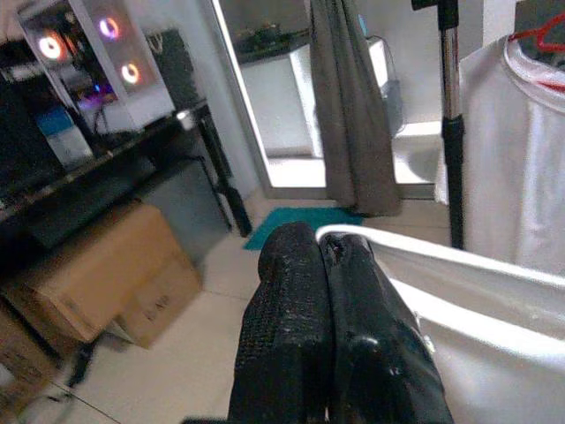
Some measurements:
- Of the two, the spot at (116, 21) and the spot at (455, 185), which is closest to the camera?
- The spot at (455, 185).
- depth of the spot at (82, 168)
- 1077 mm.
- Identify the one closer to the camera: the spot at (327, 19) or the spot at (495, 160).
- The spot at (495, 160).
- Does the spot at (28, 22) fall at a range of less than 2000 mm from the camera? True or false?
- True.
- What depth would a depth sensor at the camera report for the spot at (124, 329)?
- 1233 mm.
